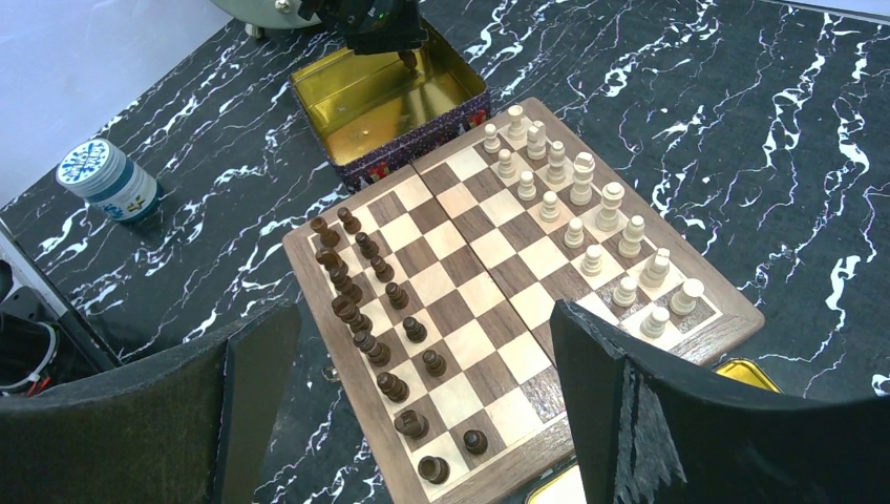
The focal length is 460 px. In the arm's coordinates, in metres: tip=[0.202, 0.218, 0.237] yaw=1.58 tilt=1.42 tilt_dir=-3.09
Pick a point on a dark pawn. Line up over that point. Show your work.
Dark pawn: at (473, 438)
Spot straight below the gripper: (493, 426)
Gap right in the picture ≈ -0.010 m
Gap up in the picture ≈ -0.011 m
Picture right, in the arm's axes = (cos(yaw), sin(yaw)) = (cos(1.58), sin(1.58)) = (-0.009, 1.000)
Picture up, in the arm's axes = (-sin(yaw), cos(yaw)) = (-1.000, -0.009)
Move = gap right · picture right + gap up · picture up = -0.010 · (-0.009, 1.000) + (-0.011) · (-1.000, -0.009) = (0.011, -0.010) m
Target = tip + move = (0.202, 0.218) + (0.011, -0.010) = (0.213, 0.208) m
Length of the move = √(0.011² + (-0.010)²) = 0.015 m
Already lined up (within 0.02 m)? 0.015 < 0.02, so yes
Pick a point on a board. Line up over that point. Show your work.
Board: at (517, 244)
Spot straight below the gripper: (493, 426)
Gap right in the picture ≈ 0.029 m
Gap up in the picture ≈ 0.142 m
Picture right, in the arm's axes = (cos(yaw), sin(yaw)) = (cos(1.58), sin(1.58)) = (-0.009, 1.000)
Picture up, in the arm's axes = (-sin(yaw), cos(yaw)) = (-1.000, -0.009)
Move = gap right · picture right + gap up · picture up = 0.029 · (-0.009, 1.000) + 0.142 · (-1.000, -0.009) = (-0.142, 0.028) m
Target = tip + move = (0.202, 0.218) + (-0.142, 0.028) = (0.060, 0.246) m
Length of the move = √((-0.142)² + 0.028²) = 0.145 m
Already lined up (within 0.02 m)? 0.145 ≥ 0.02, so no
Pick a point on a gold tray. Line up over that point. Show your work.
Gold tray: at (368, 99)
Spot straight below the gripper: (493, 426)
Gap right in the picture ≈ -0.123 m
Gap up in the picture ≈ 0.367 m
Picture right, in the arm's axes = (cos(yaw), sin(yaw)) = (cos(1.58), sin(1.58)) = (-0.009, 1.000)
Picture up, in the arm's axes = (-sin(yaw), cos(yaw)) = (-1.000, -0.009)
Move = gap right · picture right + gap up · picture up = -0.123 · (-0.009, 1.000) + 0.367 · (-1.000, -0.009) = (-0.366, -0.126) m
Target = tip + move = (0.202, 0.218) + (-0.366, -0.126) = (-0.164, 0.092) m
Length of the move = √((-0.366)² + (-0.126)²) = 0.387 m
Already lined up (within 0.02 m)? 0.387 ≥ 0.02, so no
